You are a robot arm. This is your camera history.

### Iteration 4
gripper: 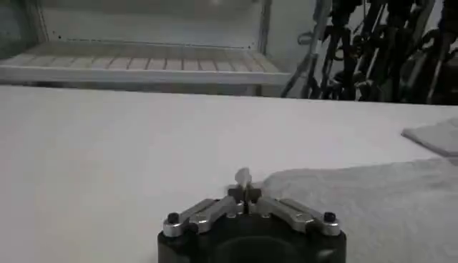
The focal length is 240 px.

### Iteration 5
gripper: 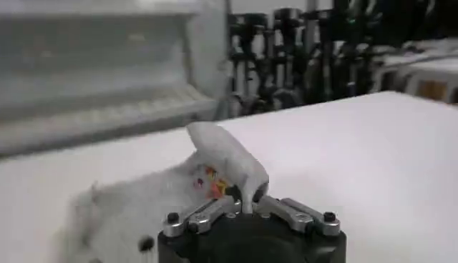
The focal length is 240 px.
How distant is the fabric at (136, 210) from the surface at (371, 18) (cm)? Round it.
Approximately 160 cm.
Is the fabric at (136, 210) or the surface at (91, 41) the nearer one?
The fabric at (136, 210).
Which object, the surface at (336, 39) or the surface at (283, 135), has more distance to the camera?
The surface at (336, 39).
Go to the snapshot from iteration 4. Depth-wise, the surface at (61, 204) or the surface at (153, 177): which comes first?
The surface at (61, 204).
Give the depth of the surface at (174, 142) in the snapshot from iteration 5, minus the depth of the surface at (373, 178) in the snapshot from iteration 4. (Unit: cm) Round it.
25 cm.
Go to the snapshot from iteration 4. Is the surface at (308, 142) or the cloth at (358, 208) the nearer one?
The cloth at (358, 208).
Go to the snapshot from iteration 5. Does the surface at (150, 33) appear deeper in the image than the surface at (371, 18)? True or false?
False.
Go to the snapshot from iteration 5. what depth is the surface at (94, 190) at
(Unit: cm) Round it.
Approximately 37 cm.
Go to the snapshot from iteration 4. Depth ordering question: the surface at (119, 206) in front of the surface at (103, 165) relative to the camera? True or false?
True.
